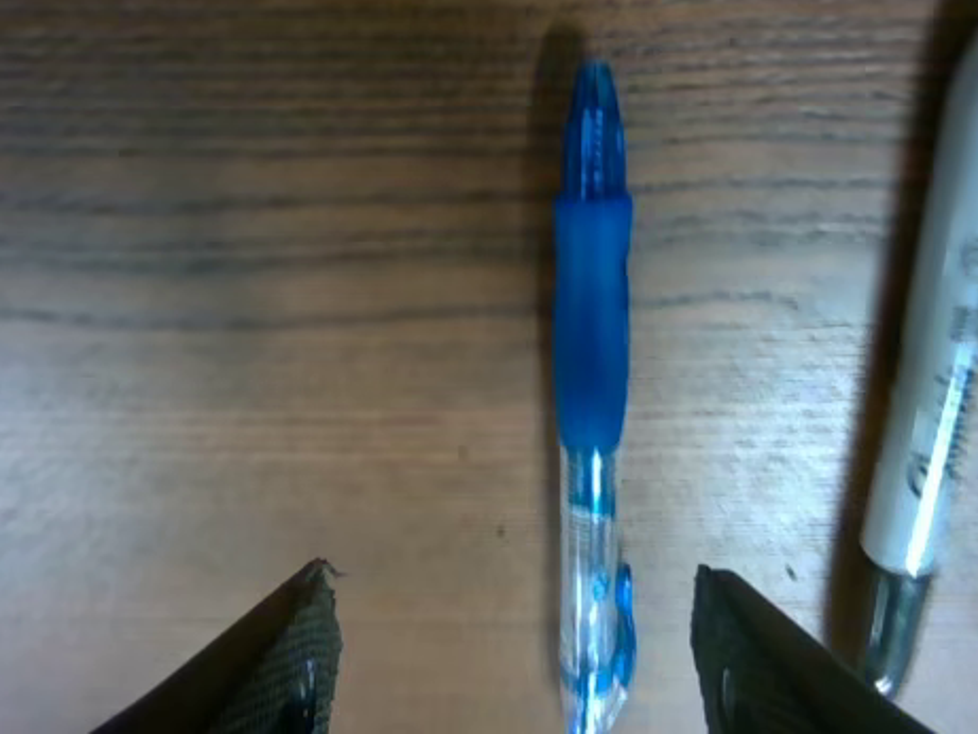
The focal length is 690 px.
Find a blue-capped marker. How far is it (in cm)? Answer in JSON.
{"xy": [595, 206], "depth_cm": 9.6}
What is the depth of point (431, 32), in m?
0.10
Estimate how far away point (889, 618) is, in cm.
13.1
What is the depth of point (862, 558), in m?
0.14
